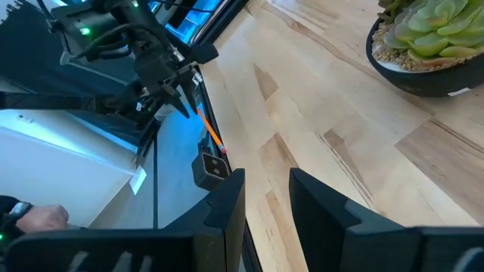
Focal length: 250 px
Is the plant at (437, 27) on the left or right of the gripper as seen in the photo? right
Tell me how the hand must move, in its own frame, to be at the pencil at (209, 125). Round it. left 8 centimetres, then down 9 centimetres, then forward 35 centimetres
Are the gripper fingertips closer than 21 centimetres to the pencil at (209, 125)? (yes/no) no
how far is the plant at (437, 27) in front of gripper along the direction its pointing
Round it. about 8 centimetres
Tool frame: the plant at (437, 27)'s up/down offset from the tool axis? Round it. up 7 centimetres
